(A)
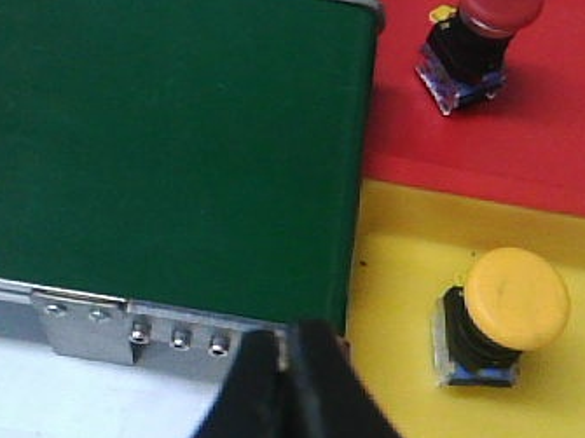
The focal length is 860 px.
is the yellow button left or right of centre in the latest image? Right
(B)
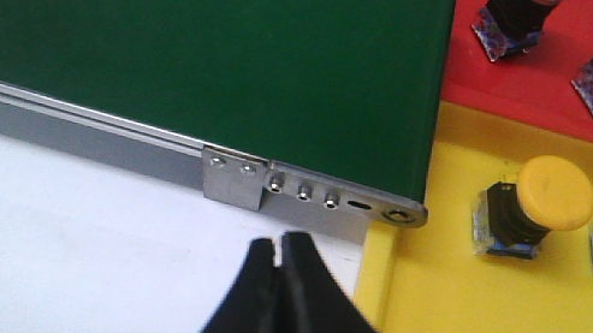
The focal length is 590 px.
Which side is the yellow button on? Right
